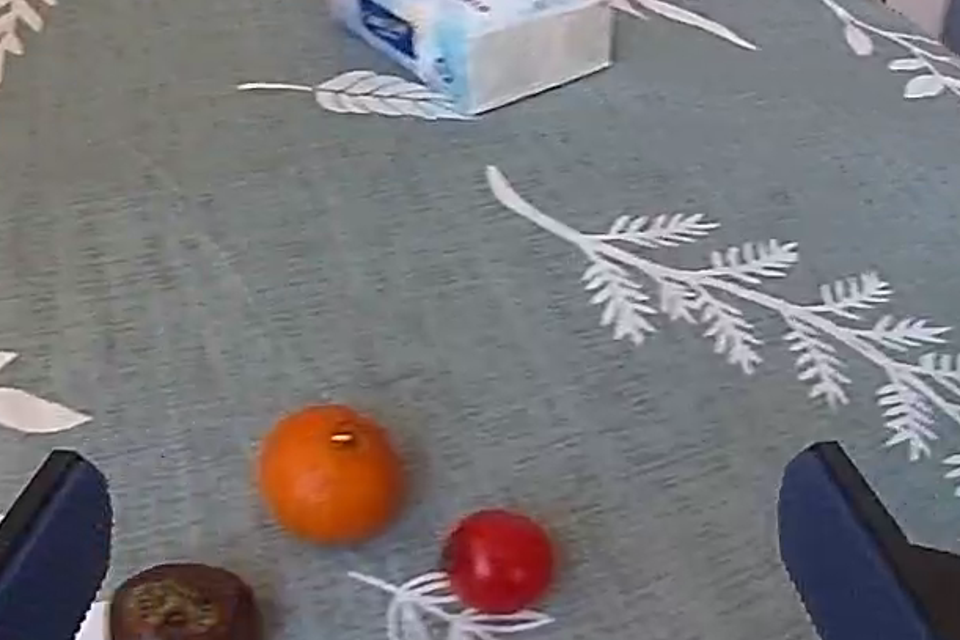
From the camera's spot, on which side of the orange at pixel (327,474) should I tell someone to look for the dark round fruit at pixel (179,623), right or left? Left
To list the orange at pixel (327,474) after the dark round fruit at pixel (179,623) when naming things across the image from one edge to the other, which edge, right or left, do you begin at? Left
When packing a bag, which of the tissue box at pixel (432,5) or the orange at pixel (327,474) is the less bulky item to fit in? The orange
